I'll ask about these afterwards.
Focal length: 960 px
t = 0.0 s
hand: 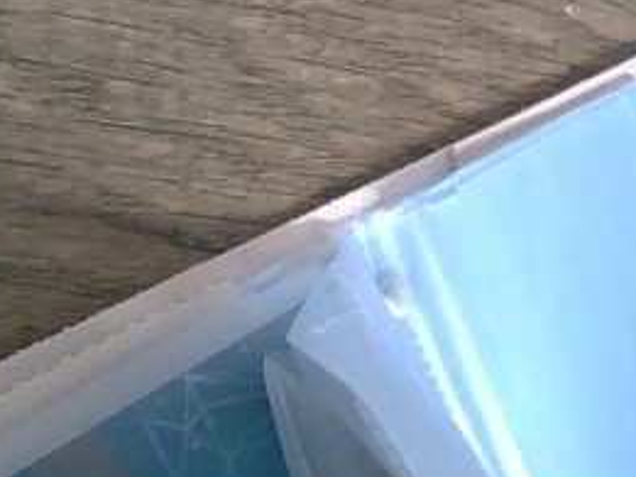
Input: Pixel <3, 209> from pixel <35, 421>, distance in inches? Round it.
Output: From pixel <3, 209> to pixel <35, 421> it is 1 inch.
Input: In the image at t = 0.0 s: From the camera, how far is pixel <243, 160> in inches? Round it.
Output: Pixel <243, 160> sits 5 inches from the camera.
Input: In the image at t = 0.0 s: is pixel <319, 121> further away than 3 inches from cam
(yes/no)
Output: yes
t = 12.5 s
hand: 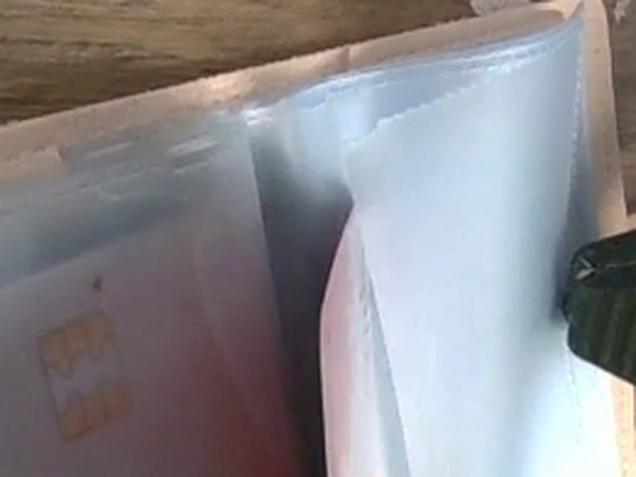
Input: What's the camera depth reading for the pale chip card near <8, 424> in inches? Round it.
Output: The pale chip card near <8, 424> is at a depth of 4 inches.
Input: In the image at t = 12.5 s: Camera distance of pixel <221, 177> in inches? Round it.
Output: The camera is separated from pixel <221, 177> by 5 inches.
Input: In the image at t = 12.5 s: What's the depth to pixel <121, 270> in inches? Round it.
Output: From the lens, pixel <121, 270> is about 4 inches away.
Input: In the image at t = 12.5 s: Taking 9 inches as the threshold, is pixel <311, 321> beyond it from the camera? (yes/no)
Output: no
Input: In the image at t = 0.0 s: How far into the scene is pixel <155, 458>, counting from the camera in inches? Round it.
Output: The range from the camera to pixel <155, 458> is 5 inches.
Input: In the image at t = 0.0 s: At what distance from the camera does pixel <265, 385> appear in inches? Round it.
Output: Measured from the camera, pixel <265, 385> is 5 inches away.
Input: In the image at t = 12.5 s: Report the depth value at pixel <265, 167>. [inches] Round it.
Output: The z-distance from the camera to pixel <265, 167> is 5 inches.
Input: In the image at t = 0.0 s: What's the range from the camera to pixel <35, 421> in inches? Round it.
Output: Looking through the camera, pixel <35, 421> is about 4 inches away.
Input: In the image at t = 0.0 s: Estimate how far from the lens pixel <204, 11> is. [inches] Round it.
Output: The camera is separated from pixel <204, 11> by 5 inches.
